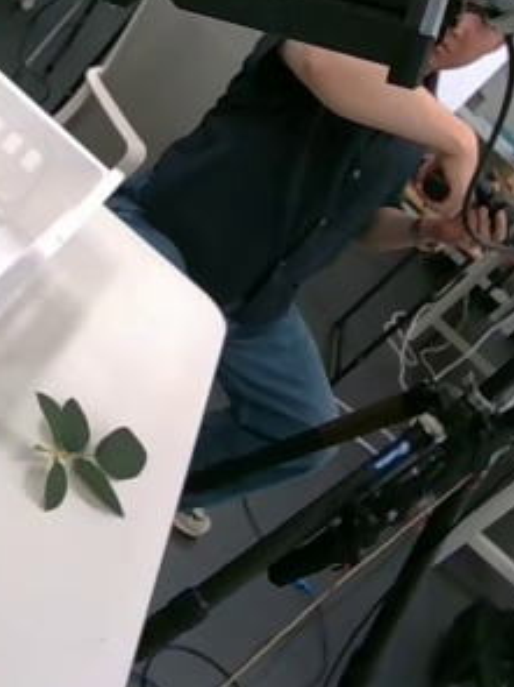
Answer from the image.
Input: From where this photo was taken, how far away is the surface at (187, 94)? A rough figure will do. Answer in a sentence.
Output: Measured from the camera, the surface at (187, 94) is 1.59 meters away.
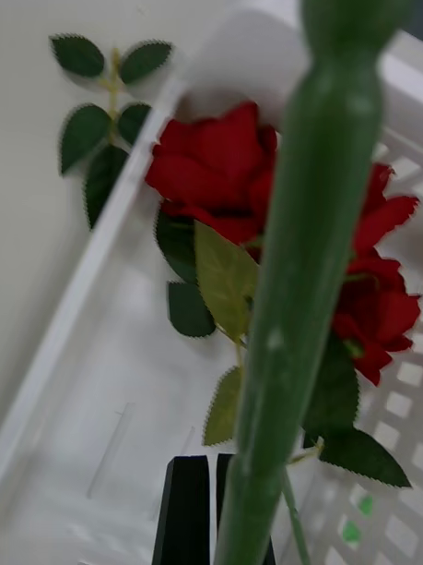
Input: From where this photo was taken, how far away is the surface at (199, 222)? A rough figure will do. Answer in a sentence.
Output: Measured from the camera, the surface at (199, 222) is 0.23 meters away.
